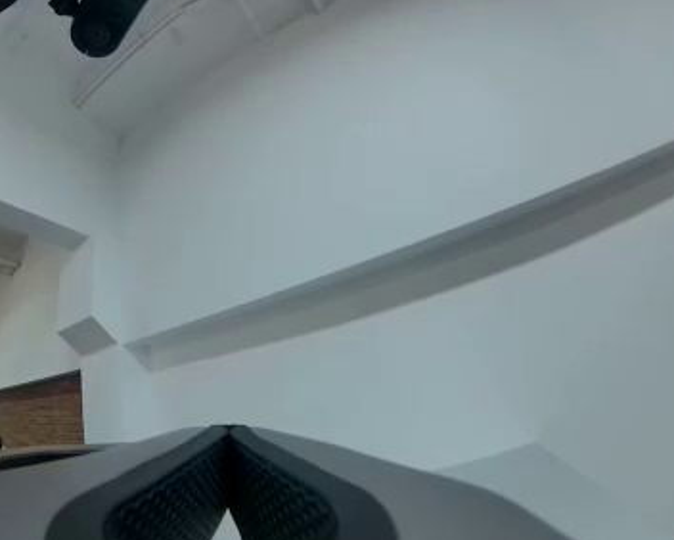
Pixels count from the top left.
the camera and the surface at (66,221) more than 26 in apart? Yes
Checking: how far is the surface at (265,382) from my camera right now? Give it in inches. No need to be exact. 46 in
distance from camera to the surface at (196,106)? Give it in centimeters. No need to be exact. 158 cm
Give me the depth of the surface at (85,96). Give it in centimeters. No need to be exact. 134 cm
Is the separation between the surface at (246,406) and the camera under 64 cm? No
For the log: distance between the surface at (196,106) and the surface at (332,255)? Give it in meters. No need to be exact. 1.41 m
